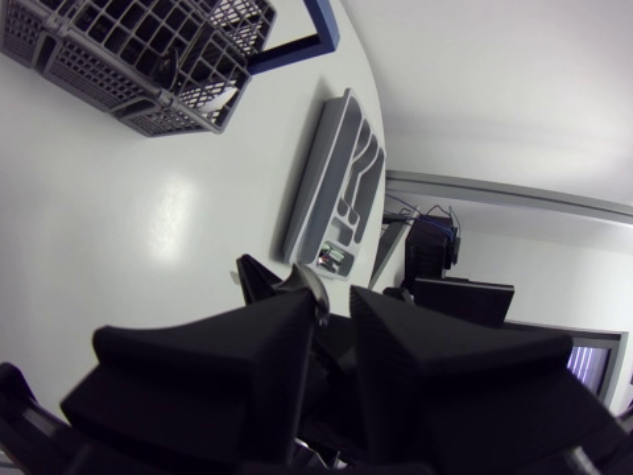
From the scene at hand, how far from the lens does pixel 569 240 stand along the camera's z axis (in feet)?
5.263

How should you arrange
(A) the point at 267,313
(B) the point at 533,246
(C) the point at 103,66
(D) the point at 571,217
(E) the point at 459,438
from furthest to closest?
(B) the point at 533,246
(D) the point at 571,217
(C) the point at 103,66
(A) the point at 267,313
(E) the point at 459,438

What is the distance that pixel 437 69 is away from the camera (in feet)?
2.280

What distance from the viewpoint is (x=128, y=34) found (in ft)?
0.418

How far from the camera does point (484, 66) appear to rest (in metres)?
0.612

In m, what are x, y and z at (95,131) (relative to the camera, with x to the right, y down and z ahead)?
(-0.215, -0.096, 0.216)

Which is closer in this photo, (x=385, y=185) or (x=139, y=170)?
(x=139, y=170)

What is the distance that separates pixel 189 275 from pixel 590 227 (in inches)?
81.84

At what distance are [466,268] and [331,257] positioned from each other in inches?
69.81

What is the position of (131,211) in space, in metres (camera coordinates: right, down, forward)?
(-0.196, -0.023, 0.272)

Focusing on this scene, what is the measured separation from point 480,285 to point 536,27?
1014 millimetres

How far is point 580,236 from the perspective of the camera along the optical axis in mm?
1455

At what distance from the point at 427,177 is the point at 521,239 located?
1.514 meters

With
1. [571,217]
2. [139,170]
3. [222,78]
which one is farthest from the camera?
[571,217]

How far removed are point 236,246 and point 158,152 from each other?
184mm

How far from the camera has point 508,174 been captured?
3.628 ft

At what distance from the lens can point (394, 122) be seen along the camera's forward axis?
40.53 inches

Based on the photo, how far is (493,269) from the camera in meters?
1.956

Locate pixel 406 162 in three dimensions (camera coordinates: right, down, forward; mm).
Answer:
(418, -343, 1311)

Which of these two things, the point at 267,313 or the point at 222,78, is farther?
the point at 222,78

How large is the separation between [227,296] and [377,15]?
2.302 feet

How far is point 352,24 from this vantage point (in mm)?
623

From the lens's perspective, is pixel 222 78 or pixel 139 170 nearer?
pixel 222 78
